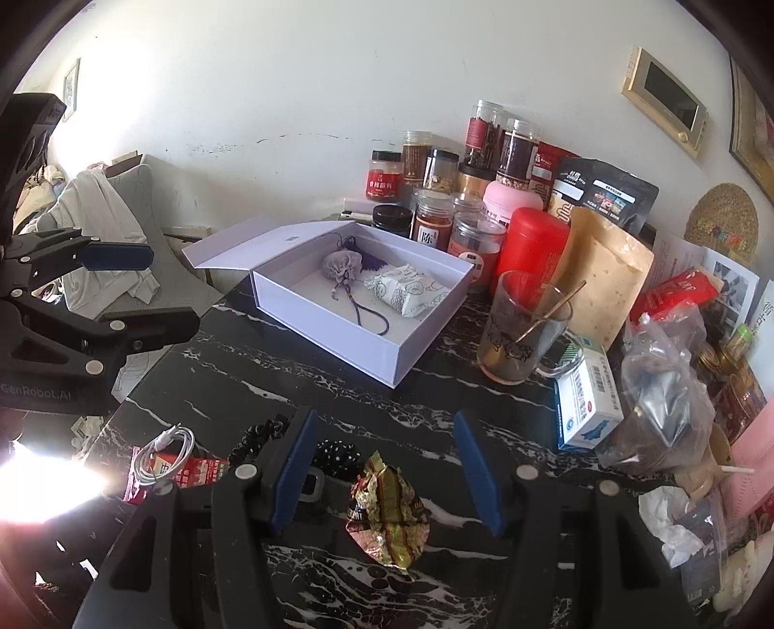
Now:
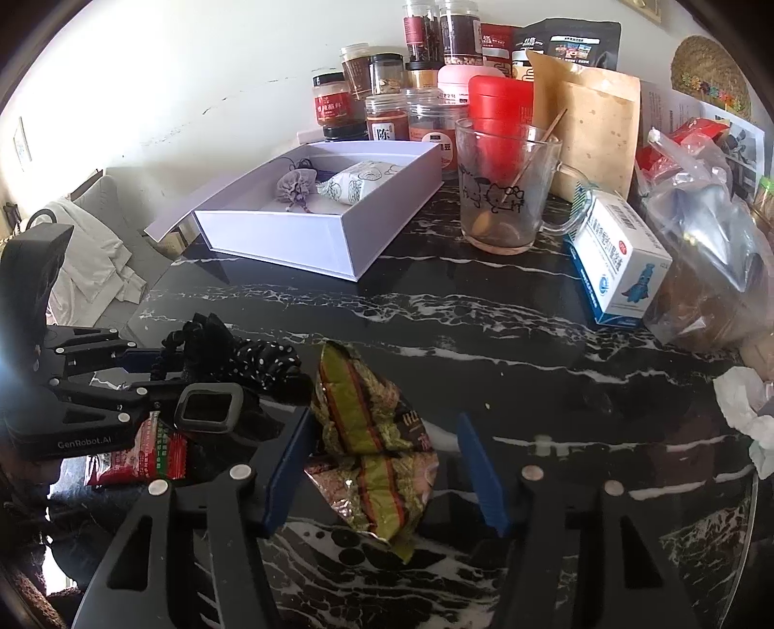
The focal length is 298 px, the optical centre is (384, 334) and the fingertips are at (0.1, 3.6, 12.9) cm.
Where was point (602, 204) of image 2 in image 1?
[586, 365]
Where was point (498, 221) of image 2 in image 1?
[507, 363]
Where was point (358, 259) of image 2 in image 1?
[399, 372]
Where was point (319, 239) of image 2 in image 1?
[374, 352]
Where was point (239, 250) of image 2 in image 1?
[289, 323]
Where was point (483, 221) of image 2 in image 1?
[494, 355]
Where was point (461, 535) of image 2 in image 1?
[447, 575]
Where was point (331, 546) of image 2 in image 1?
[366, 577]
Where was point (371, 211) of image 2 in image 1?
[417, 336]
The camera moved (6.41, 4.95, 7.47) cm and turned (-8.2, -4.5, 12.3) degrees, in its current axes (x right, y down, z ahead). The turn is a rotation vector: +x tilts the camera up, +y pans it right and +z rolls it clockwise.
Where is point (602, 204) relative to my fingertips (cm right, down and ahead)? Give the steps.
Match in image 1: (586, 365)
Lens distortion: too large to triangulate
Estimated depth ≈ 16.9 cm
Right of the camera ≈ 17.0 cm
Down from the camera ≈ -10.1 cm
Offset = (right, down, depth) − fingertips = (17.0, -10.1, 16.9) − (0.1, 3.6, 12.9) = (16.9, -13.7, 4.0) cm
Is that point where the fingertips would close? no
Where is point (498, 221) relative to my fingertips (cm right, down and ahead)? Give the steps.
Match in image 1: (507, 363)
Lens distortion: too large to triangulate
Estimated depth ≈ 21.7 cm
Right of the camera ≈ 9.2 cm
Down from the camera ≈ -9.2 cm
Offset = (right, down, depth) − fingertips = (9.2, -9.2, 21.7) − (0.1, 3.6, 12.9) = (9.1, -12.8, 8.8) cm
Is that point where the fingertips would close? no
